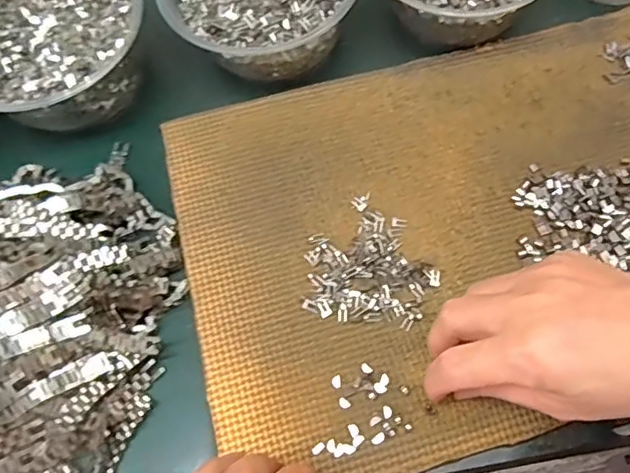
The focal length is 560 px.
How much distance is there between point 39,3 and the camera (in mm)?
411

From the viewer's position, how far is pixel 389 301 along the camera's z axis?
331 millimetres

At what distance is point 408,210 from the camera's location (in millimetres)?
357

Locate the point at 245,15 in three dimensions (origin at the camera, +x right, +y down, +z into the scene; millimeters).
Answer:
(-45, -148, 382)

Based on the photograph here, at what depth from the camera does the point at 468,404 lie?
0.991 feet

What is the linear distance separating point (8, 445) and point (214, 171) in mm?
193

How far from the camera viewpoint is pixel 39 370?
0.312m

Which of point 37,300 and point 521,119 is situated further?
point 521,119

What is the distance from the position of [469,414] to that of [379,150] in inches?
7.12

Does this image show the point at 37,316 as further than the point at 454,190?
No

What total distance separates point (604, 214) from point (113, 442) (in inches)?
12.62

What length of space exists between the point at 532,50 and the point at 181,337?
0.316m

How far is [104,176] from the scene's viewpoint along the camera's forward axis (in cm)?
39.3

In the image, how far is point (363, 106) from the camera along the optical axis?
1.293 feet

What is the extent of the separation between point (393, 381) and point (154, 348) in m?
0.140

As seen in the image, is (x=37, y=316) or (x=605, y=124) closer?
(x=37, y=316)

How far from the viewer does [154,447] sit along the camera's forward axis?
0.326 m

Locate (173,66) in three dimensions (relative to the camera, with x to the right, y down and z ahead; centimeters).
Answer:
(-10.9, -13.4, 45.6)

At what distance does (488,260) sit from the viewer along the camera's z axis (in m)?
0.336

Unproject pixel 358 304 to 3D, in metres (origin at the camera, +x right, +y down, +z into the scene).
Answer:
(0.027, 0.041, 0.332)

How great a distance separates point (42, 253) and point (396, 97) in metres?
0.245
